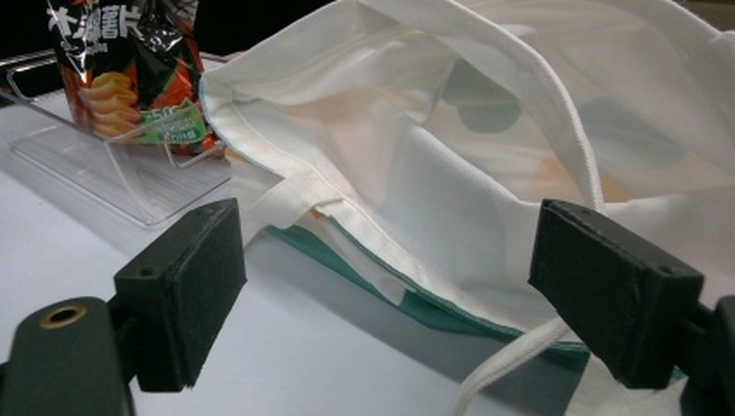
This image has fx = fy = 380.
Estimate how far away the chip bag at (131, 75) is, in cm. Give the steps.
Real size ≈ 12.1 cm
Endpoints: (65, 86), (202, 64)
Size in pixels = √((202 − 65)² + (86 − 64)²) = 139 px
Depth = focal length × real size ÷ size in pixels = 380 × 12.1 ÷ 139 = 33.1 cm
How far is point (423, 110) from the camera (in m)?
0.264
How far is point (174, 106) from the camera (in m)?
0.318
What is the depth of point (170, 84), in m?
0.316
